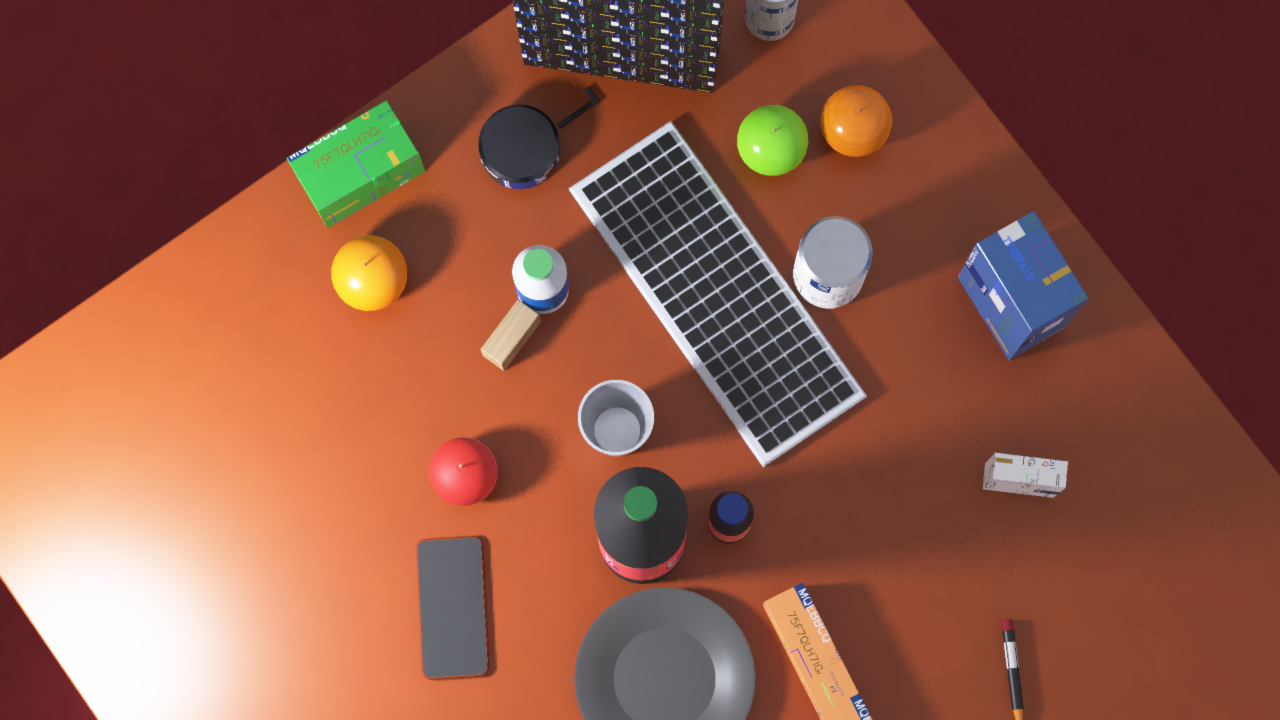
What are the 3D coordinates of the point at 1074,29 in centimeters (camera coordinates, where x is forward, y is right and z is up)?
(348.9, 62.3, 47.4)

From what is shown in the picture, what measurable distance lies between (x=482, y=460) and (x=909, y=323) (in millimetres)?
470

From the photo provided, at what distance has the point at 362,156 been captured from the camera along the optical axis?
98.59 inches

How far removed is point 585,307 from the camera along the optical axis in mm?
2550

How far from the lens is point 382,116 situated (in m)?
2.512

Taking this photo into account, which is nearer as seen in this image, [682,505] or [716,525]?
[682,505]

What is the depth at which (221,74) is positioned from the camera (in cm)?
348.4

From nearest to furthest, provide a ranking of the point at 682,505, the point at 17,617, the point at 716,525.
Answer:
the point at 682,505, the point at 716,525, the point at 17,617

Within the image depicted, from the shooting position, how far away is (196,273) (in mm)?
2560

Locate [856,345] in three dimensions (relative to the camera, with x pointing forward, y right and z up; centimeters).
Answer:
(254.1, 22.6, 1.5)

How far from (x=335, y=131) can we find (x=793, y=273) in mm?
498

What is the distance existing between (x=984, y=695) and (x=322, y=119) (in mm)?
1451

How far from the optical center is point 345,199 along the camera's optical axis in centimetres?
251.0

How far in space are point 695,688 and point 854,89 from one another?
0.640m

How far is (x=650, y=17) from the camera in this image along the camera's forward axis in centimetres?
237.9

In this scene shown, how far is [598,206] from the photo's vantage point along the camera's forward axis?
2553mm
